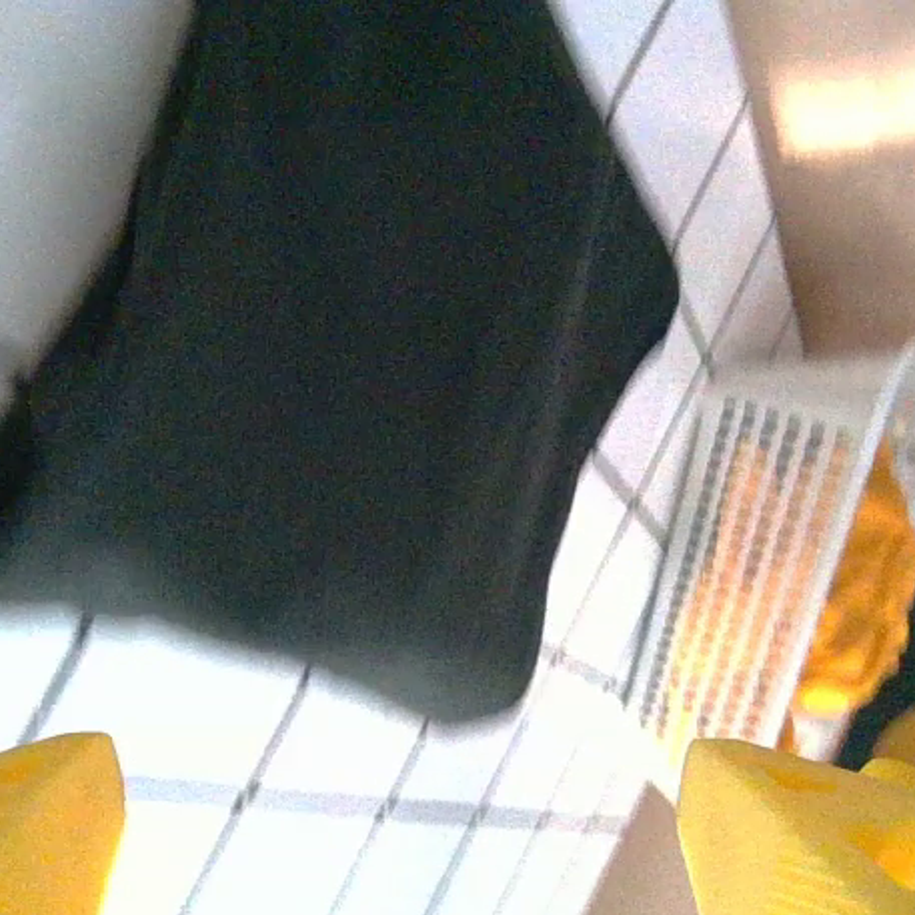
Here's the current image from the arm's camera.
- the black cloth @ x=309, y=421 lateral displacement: 2 cm left.
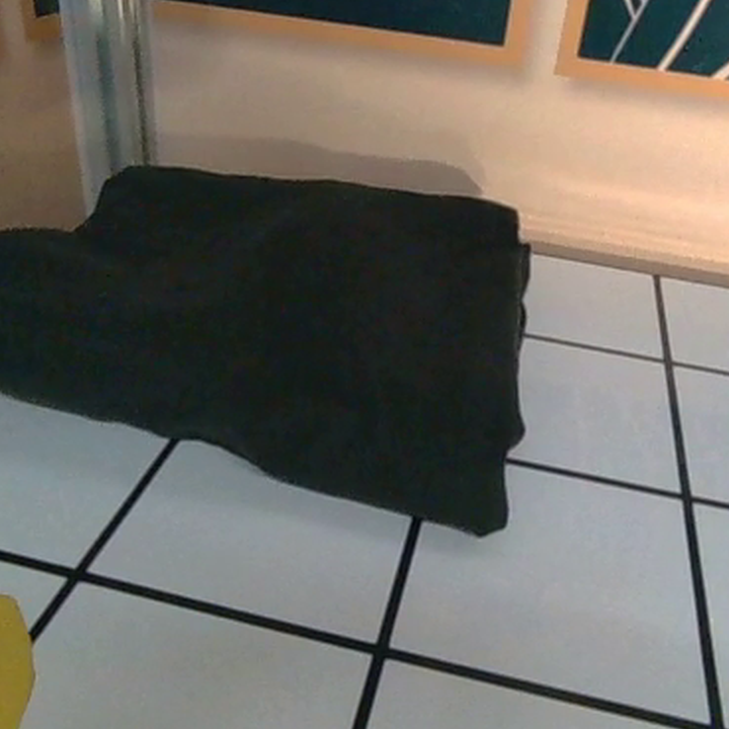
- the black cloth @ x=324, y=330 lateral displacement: 3 cm left.
